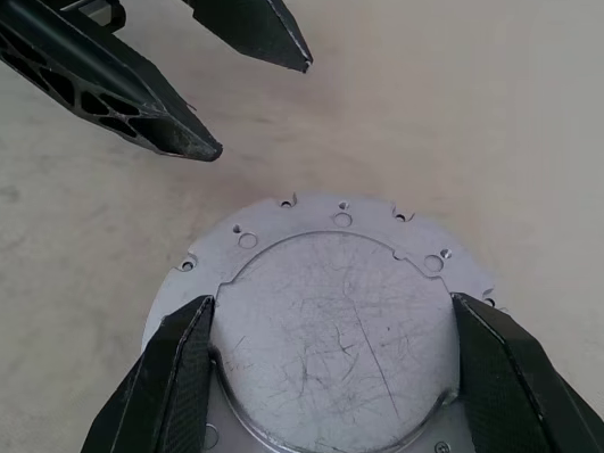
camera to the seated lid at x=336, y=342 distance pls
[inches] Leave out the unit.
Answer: 3.9
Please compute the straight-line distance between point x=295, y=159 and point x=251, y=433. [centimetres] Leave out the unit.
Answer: 12.1
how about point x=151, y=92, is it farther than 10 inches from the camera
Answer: no
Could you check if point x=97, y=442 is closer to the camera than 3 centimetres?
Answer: no
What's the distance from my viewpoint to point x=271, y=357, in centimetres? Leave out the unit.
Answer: 9.6
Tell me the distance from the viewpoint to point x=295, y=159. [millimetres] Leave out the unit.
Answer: 188
